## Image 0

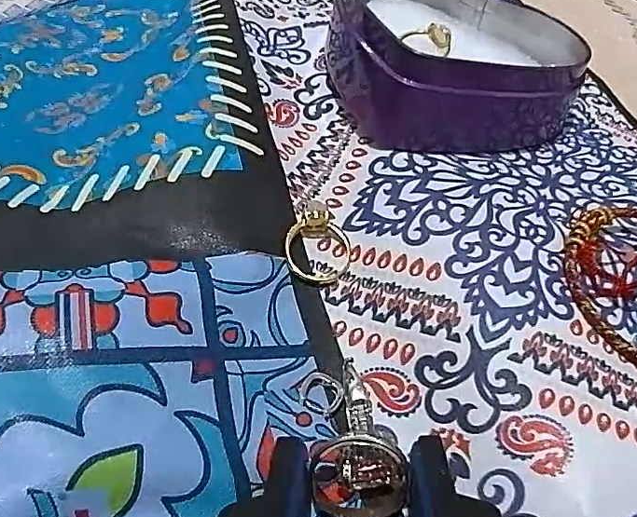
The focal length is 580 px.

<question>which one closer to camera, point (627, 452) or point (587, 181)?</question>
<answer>point (627, 452)</answer>
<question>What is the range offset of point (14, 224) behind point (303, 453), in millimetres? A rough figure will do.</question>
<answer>around 33 mm</answer>
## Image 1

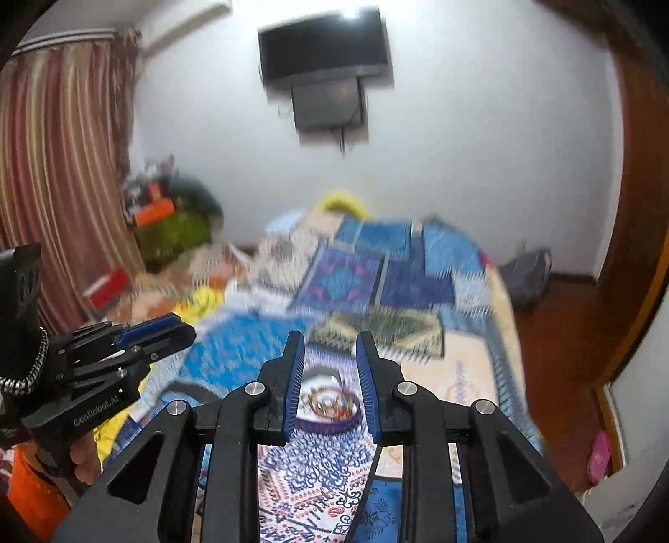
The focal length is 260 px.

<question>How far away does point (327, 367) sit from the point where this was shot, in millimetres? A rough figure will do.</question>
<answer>around 359 mm</answer>
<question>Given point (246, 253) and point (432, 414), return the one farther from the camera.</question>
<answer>point (246, 253)</answer>
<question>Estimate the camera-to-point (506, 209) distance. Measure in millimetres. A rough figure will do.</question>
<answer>around 1277 mm</answer>
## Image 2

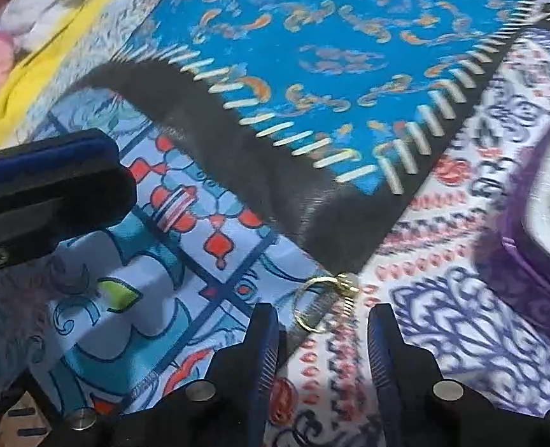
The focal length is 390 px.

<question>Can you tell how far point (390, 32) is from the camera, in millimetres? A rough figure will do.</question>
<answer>around 189 mm</answer>
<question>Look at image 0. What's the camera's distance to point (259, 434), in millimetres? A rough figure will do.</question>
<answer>around 127 mm</answer>
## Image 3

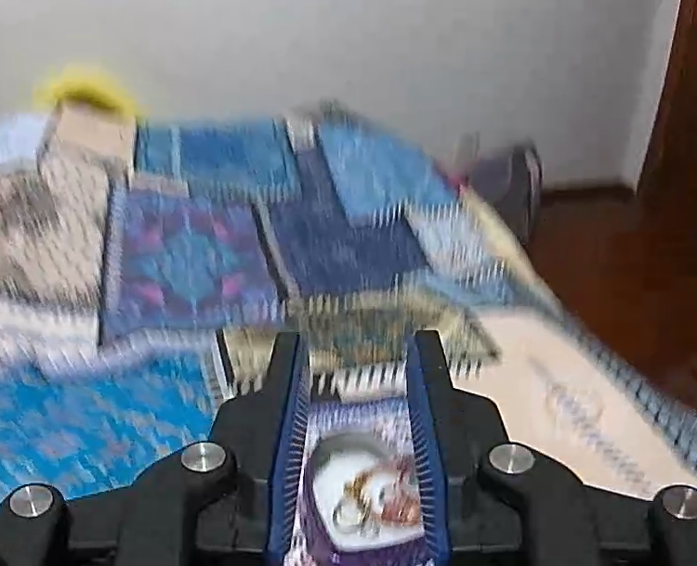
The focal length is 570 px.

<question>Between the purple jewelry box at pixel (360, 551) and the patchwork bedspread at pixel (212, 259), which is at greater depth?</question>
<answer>the patchwork bedspread</answer>
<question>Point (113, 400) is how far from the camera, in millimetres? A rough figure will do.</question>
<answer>around 432 mm</answer>
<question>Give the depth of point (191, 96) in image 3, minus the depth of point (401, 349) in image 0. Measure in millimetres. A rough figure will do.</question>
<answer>1319 mm</answer>
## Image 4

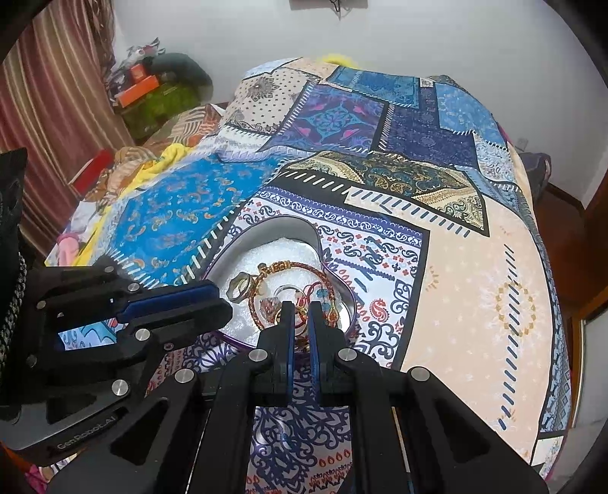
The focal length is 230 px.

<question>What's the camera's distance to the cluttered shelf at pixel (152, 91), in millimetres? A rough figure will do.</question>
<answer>around 1014 mm</answer>
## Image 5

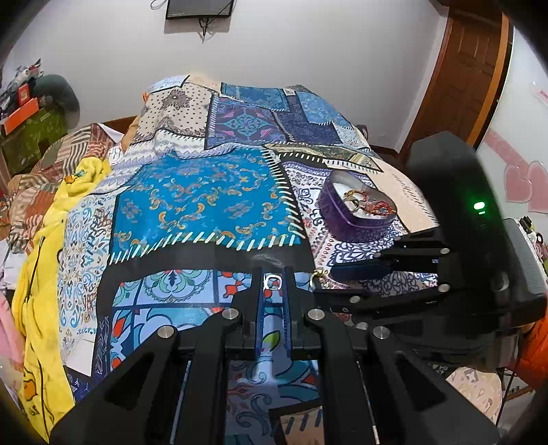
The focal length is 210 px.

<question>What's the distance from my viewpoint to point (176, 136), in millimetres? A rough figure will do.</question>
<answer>around 420 mm</answer>
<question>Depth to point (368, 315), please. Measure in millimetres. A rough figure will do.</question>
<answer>around 99 mm</answer>
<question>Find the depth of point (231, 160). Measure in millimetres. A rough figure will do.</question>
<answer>around 330 mm</answer>
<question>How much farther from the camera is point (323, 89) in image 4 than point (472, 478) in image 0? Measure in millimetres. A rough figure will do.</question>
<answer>346 mm</answer>
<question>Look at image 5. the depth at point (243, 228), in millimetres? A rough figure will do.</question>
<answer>around 213 mm</answer>
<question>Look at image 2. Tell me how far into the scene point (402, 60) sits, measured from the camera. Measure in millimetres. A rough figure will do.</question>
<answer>around 174 mm</answer>
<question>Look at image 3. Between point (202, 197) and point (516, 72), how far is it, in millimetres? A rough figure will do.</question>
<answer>around 1411 mm</answer>
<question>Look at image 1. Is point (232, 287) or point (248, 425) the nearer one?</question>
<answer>point (248, 425)</answer>
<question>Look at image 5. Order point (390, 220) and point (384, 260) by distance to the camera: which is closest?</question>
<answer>point (384, 260)</answer>
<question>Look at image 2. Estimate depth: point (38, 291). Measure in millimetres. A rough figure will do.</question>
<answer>around 143 mm</answer>
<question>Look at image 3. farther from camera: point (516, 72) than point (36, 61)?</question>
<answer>yes</answer>
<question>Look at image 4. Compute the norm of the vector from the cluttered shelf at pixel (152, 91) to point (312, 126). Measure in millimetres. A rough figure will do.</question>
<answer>around 1344 mm</answer>
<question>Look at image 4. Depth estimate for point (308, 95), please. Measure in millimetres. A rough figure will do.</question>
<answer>around 465 mm</answer>
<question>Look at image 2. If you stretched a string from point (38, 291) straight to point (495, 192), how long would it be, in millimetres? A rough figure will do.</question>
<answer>around 190 mm</answer>
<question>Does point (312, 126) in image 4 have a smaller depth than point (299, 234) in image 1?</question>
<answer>yes</answer>
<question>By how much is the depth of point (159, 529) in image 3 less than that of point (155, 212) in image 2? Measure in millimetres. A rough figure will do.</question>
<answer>72 mm</answer>
